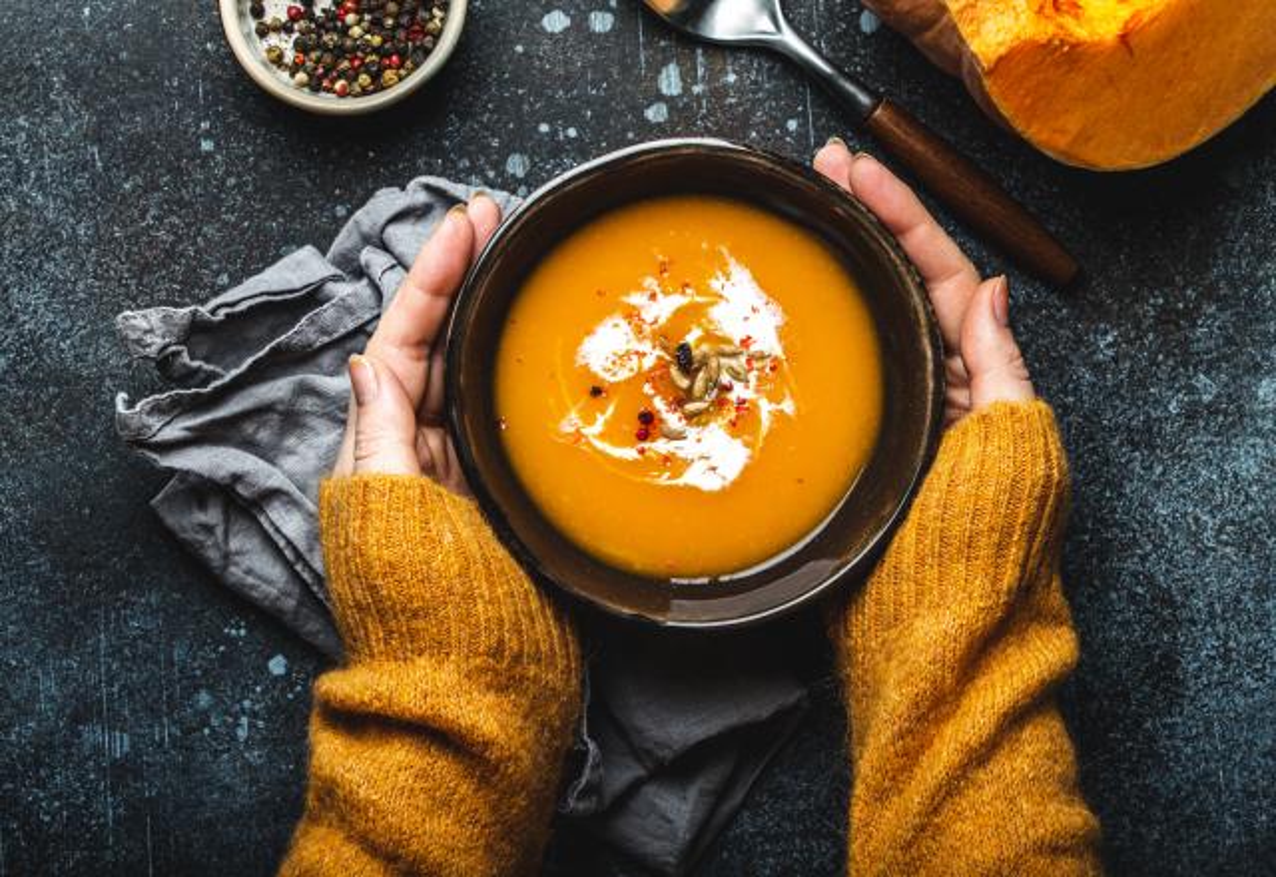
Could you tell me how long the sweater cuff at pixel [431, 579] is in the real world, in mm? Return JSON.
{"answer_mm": 99}

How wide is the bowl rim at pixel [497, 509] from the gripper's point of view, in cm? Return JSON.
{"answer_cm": 16.2}

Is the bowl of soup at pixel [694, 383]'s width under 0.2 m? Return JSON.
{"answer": true}

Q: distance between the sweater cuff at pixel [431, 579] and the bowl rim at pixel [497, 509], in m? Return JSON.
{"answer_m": 0.033}

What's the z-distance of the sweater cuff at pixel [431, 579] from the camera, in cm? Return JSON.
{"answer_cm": 59.6}

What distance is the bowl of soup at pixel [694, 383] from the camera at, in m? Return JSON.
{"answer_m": 0.591}

